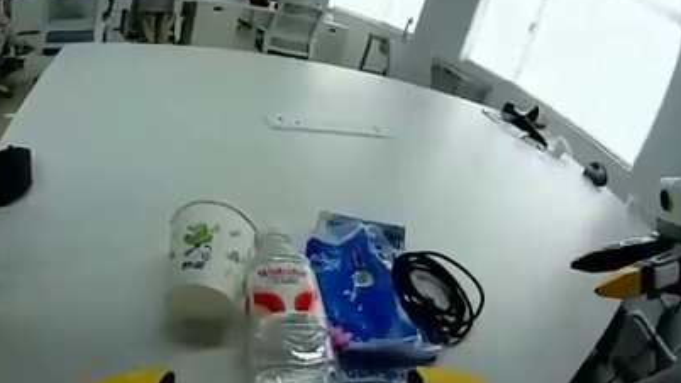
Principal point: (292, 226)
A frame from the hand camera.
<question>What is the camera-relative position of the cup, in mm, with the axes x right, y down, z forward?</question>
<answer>(-60, 13, 258)</answer>
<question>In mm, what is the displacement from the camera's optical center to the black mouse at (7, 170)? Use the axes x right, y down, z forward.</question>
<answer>(-310, -52, 295)</answer>
